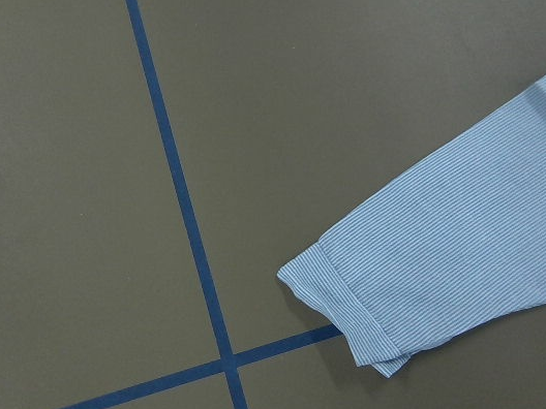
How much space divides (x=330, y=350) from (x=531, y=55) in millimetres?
317

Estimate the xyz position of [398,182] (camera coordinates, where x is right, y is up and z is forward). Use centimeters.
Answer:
(10.6, 1.9, 40.6)

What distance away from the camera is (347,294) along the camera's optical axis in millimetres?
382

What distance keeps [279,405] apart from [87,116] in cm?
29.3

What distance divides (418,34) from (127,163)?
285 millimetres

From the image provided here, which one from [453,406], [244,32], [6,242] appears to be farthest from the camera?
[244,32]

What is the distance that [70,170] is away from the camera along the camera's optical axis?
0.414m

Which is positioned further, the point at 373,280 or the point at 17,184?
the point at 17,184

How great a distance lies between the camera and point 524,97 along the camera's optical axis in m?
0.423

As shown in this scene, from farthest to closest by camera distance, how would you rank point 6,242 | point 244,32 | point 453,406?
point 244,32 > point 6,242 > point 453,406

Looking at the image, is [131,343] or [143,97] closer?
[131,343]

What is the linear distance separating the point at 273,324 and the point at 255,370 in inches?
1.46

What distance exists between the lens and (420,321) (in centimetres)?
37.6

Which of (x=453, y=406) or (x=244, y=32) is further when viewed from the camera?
(x=244, y=32)

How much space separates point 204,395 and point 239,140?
0.688ft

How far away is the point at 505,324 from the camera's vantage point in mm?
381

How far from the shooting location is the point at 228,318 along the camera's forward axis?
15.12 inches

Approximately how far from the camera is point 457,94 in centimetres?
42.6

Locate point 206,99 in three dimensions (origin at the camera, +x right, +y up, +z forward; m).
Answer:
(-0.059, 0.093, 0.428)

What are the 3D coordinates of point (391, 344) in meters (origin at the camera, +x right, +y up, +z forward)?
(0.090, -0.107, 0.366)

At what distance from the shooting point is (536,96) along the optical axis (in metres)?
0.422

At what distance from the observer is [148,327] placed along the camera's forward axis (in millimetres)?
383

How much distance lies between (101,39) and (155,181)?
147 millimetres
